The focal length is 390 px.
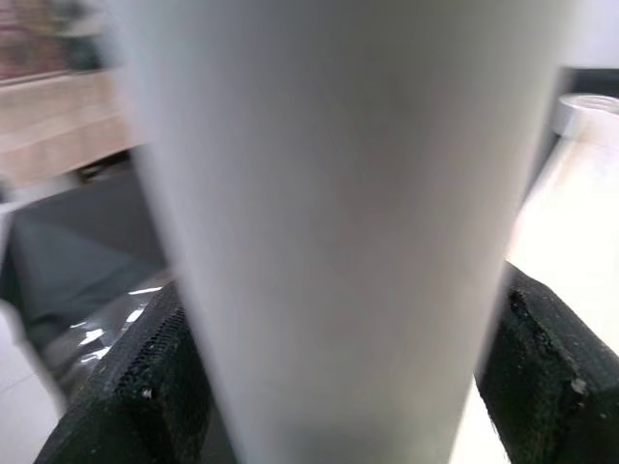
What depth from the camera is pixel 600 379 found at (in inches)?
2.21

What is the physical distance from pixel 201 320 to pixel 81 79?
0.945 metres

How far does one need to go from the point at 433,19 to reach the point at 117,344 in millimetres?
66

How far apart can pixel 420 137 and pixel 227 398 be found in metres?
0.056

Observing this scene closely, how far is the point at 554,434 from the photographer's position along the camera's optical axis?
60mm

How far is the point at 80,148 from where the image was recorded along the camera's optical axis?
85.1 cm

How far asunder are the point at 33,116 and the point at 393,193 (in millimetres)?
950

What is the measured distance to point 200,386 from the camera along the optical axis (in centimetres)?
6.9

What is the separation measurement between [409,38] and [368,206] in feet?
0.066

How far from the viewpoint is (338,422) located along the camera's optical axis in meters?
0.061

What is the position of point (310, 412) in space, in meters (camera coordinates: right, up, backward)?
(0.000, -0.029, -0.061)

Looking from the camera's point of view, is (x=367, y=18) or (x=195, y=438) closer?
(x=367, y=18)

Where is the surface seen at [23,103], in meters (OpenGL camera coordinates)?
(-0.564, 0.243, -0.766)

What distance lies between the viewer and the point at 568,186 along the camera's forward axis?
31.4 centimetres

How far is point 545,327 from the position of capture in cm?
6.4

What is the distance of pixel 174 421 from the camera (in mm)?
62

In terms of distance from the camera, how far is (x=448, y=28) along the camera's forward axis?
0.041m

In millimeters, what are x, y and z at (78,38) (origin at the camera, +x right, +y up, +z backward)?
(-479, 392, -805)

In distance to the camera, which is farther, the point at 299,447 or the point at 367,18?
the point at 299,447

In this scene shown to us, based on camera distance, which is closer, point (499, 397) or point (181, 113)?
point (181, 113)

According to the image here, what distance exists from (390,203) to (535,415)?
0.146 feet
